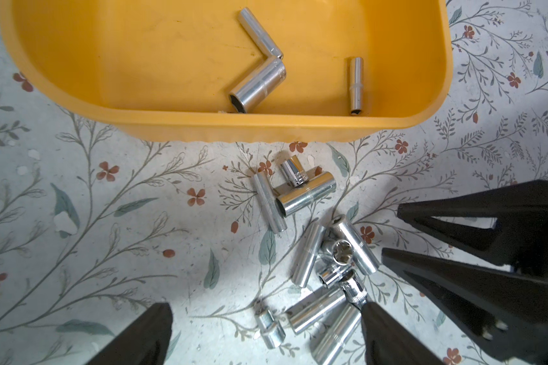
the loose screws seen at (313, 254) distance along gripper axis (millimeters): 69
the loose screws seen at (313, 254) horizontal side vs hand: right
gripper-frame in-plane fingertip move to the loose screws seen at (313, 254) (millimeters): 33 right and 31 down
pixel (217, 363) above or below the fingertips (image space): below
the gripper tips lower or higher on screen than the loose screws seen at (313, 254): lower
